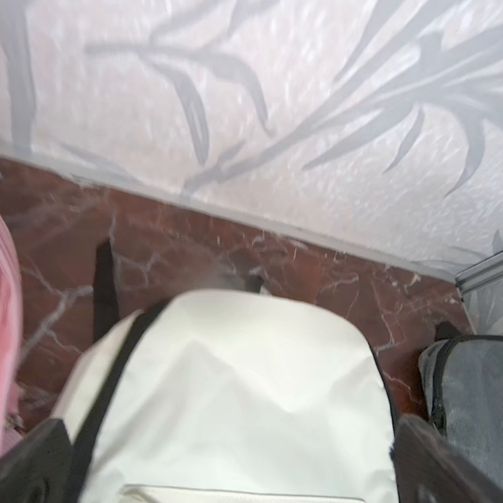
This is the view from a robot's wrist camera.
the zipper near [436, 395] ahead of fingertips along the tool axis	9 in
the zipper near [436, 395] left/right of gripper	right
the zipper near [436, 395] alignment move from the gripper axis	right by 10 in and down by 10 in
